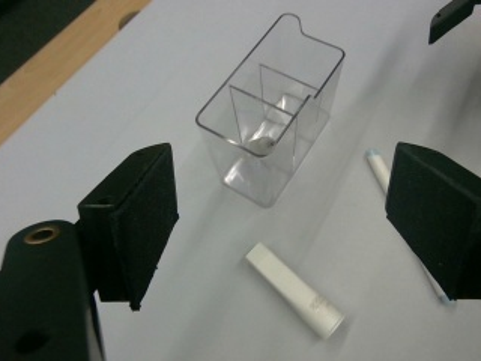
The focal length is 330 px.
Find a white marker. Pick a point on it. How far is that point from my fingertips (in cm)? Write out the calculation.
Where the fingertips would meet: at (274, 166), depth ≈ 10.8 cm
White marker: at (320, 315), depth ≈ 24.8 cm
Forward = object depth − fingertip depth = 24.8 − 10.8 = 14.0 cm
Right of the fingertips ≈ 4.1 cm
Down from the fingertips ≈ 10.7 cm
Straight-line distance = √(forward² + right² + down²) = √(14.0² + 4.1² + 10.7²) = 18.1 cm
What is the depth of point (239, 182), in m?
0.287
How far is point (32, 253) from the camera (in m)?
0.065
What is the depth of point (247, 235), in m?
0.301
